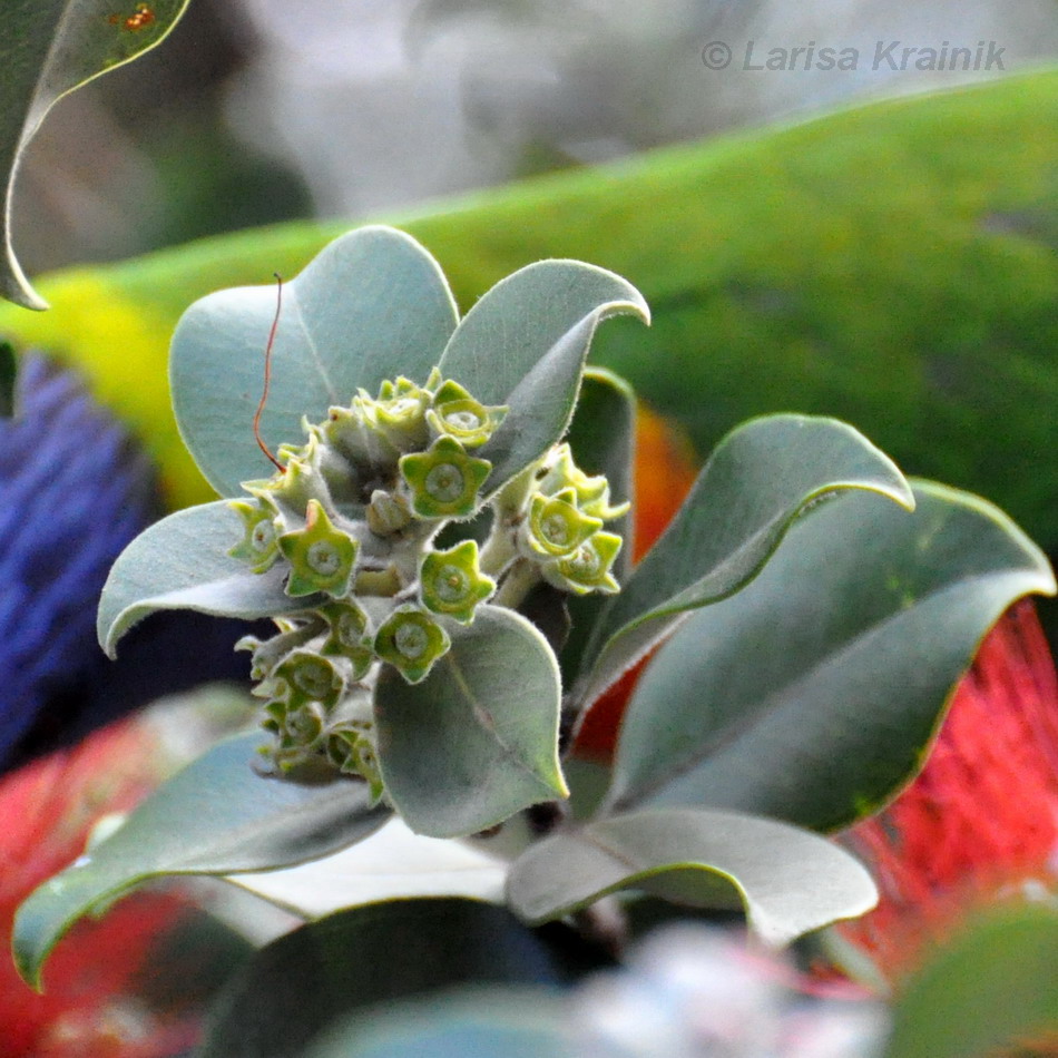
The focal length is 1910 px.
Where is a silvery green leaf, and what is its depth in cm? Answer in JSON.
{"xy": [695, 869], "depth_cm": 19.6}
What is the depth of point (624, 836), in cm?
21.1
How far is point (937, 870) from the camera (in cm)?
24.7
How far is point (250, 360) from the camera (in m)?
0.211
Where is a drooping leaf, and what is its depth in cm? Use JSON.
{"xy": [199, 839], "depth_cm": 20.2}
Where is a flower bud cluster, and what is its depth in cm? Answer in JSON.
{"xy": [393, 557], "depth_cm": 18.8}
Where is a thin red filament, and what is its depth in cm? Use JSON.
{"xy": [270, 376], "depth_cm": 20.8}
